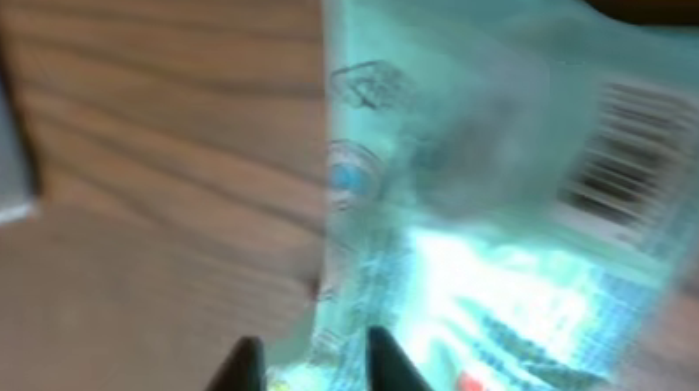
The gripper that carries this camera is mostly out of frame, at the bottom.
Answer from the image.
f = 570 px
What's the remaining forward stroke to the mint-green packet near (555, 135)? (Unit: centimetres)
2 cm.
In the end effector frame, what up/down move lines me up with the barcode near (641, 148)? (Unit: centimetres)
About 4 cm up.
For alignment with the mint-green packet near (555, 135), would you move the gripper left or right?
Right!
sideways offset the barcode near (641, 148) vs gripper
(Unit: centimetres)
My estimate is 6 cm to the right.
